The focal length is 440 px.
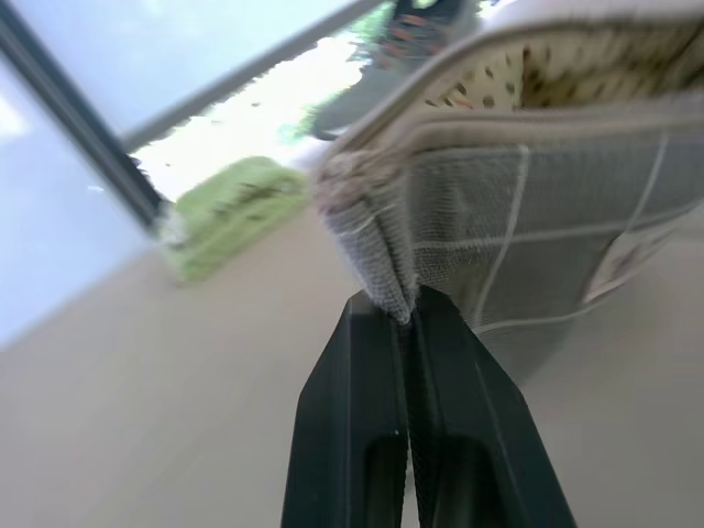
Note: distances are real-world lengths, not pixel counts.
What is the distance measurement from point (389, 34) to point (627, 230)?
41.6 cm

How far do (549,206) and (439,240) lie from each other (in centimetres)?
2.5

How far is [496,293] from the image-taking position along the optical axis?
0.114m

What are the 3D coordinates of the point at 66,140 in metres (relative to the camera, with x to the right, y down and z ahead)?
(-0.394, -0.177, 0.597)

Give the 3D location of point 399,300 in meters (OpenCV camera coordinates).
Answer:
(0.008, 0.006, 0.073)

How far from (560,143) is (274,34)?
30.61 inches

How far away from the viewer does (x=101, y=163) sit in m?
0.623

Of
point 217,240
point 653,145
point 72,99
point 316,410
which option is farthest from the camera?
point 72,99

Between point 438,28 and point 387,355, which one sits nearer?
point 387,355

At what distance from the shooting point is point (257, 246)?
36.9cm

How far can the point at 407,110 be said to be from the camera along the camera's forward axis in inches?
3.38

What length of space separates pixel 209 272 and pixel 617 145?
337mm

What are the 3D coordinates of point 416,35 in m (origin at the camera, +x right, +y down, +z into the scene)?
(0.067, -0.240, 0.447)

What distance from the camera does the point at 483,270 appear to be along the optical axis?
4.01 inches

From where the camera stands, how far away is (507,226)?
0.092 m

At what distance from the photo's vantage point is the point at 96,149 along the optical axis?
61.9cm

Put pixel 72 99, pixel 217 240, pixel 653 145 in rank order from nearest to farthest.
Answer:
1. pixel 653 145
2. pixel 217 240
3. pixel 72 99

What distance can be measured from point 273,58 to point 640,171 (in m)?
0.765

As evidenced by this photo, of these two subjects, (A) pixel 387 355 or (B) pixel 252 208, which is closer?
(A) pixel 387 355

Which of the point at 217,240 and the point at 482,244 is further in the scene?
the point at 217,240

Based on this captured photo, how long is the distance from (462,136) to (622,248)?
0.074 meters

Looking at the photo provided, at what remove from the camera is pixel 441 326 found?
0.233ft

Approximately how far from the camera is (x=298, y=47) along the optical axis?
30.32 inches
